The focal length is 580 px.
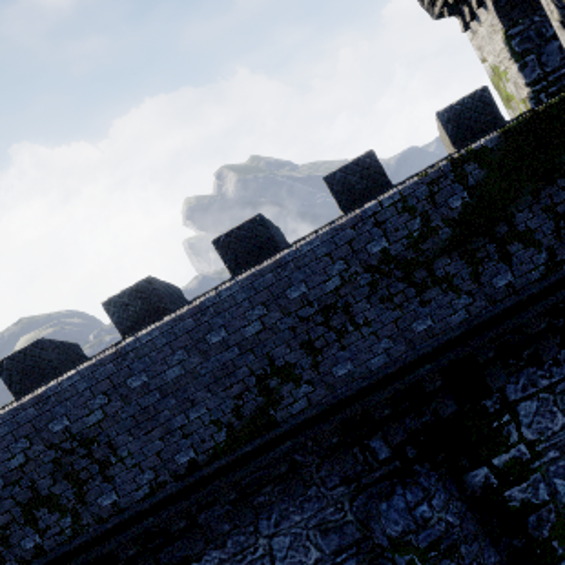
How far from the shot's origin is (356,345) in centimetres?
958

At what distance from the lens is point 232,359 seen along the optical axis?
996 cm

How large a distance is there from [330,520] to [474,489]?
262 cm

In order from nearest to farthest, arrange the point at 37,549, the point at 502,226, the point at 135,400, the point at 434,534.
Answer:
1. the point at 502,226
2. the point at 434,534
3. the point at 135,400
4. the point at 37,549

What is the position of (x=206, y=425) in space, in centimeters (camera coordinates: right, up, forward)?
(-114, -233, 1021)

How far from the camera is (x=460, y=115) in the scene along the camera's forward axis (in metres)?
12.7

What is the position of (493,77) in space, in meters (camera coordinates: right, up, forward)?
(5.66, 5.51, 14.59)

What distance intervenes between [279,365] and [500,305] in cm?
375

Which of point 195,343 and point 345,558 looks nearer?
point 195,343

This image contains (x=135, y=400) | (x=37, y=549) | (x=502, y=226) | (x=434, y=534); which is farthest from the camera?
(x=37, y=549)

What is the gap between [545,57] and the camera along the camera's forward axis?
11.7 meters

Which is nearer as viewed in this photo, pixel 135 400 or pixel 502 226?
pixel 502 226

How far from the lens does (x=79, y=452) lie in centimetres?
1062

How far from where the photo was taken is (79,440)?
34.7 feet

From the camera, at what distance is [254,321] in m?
9.79

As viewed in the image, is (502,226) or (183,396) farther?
(183,396)

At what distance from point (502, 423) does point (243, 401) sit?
448 cm

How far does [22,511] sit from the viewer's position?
431 inches

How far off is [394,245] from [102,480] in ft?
20.5

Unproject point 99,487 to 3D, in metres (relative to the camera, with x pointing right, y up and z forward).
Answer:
(-2.91, -3.37, 10.67)

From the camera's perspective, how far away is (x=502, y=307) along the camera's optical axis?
9.03 metres

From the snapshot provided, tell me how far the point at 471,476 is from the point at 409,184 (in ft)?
17.4

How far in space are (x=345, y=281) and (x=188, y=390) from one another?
3.16 m
